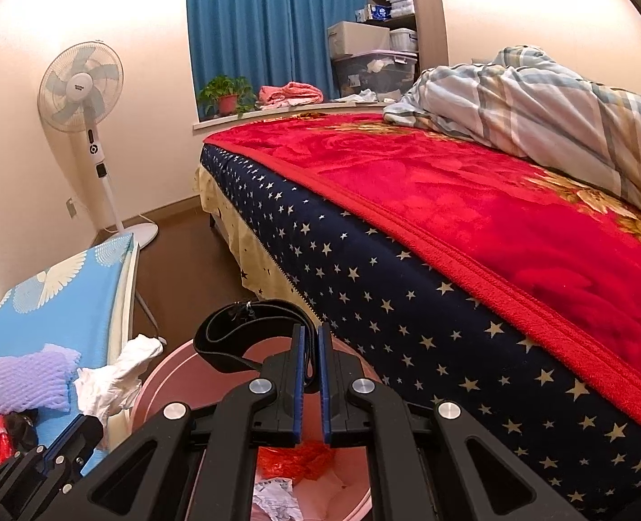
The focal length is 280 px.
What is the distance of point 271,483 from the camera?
318mm

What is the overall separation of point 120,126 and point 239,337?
162.5cm

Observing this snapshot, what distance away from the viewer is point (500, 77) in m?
0.403

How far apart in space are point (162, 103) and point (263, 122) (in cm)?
78.2

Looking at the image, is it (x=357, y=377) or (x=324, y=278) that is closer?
(x=357, y=377)

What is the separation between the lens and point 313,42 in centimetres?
191.5

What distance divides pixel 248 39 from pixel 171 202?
1533 millimetres

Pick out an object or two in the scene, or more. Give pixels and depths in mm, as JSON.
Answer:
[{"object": "red blanket", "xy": [468, 222], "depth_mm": 184}, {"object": "pink bin", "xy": [166, 375], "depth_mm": 252}, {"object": "black strap", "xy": [238, 330], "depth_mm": 125}, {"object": "dark floor strip", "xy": [185, 258], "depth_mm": 1107}, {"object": "tissue", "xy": [107, 380], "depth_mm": 137}]

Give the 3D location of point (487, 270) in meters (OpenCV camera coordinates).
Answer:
(0.100, 0.005, 0.144)

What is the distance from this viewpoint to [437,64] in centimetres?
189.9

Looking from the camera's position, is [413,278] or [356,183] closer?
[413,278]

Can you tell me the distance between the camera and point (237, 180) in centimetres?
47.2

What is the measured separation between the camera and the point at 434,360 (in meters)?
0.162

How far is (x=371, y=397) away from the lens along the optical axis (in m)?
0.070

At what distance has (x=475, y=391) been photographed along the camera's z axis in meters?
0.134

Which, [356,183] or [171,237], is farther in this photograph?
[171,237]

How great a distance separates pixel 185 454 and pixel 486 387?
0.499ft

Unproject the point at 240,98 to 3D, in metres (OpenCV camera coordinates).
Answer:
(-0.538, -1.126, 1.624)
